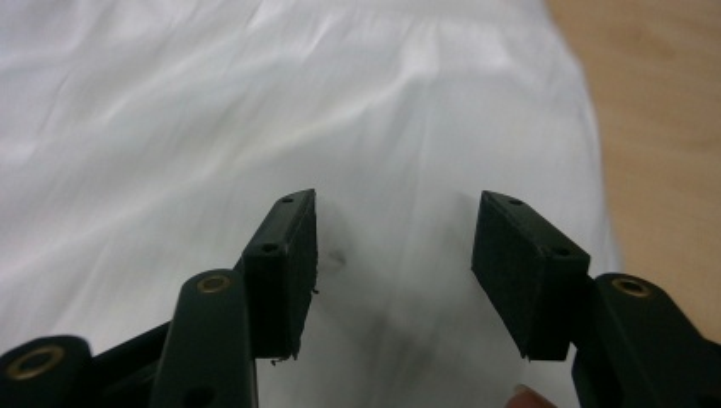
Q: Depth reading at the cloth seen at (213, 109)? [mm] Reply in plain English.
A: I'd estimate 178 mm.
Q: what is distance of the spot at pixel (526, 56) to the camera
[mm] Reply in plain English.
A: Roughly 209 mm.
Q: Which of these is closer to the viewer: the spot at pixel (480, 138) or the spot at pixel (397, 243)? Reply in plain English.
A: Pretty sure it's the spot at pixel (397, 243).
